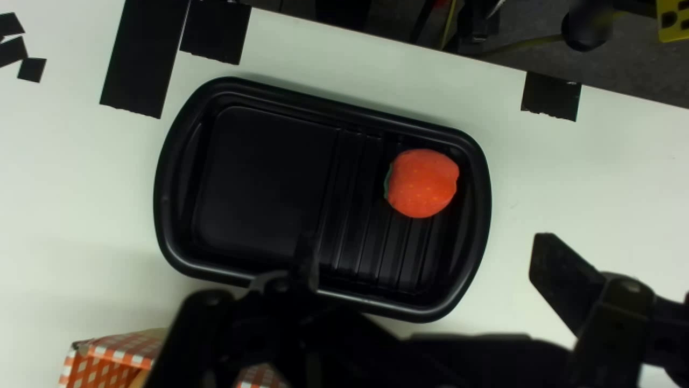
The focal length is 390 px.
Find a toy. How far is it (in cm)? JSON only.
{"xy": [422, 183], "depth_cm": 27.7}
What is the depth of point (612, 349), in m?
0.083
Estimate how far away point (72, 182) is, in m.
0.325
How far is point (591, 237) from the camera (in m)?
0.340
